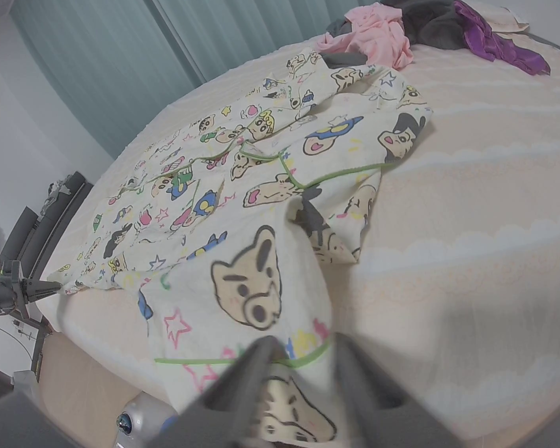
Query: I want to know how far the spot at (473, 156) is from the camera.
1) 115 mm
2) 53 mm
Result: 1)
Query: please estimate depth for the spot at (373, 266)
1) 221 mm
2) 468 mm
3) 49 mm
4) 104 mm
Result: 4)
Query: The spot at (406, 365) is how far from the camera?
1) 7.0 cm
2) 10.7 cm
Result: 1)
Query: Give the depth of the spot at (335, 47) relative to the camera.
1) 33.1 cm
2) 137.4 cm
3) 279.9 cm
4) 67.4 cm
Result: 1)
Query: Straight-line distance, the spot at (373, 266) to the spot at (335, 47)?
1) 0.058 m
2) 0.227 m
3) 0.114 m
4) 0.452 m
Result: 4)
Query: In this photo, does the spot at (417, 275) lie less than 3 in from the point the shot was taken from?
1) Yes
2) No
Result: 2)
